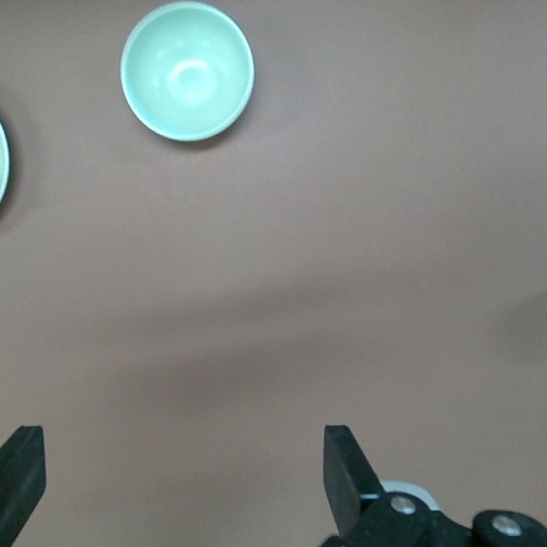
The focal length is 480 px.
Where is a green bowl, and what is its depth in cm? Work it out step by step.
Location: (188, 68)
Edges: (139, 23), (235, 119)
Size in pixels = √((235 - 139)² + (119 - 23)²) = 136 px
Actual size ≈ 14.0 cm
Depth = focal length × actual size / size in pixels = 480 × 14.0 / 136 = 49.4 cm
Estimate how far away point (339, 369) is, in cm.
56.5
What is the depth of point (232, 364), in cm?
56.7
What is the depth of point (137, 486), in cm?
58.8
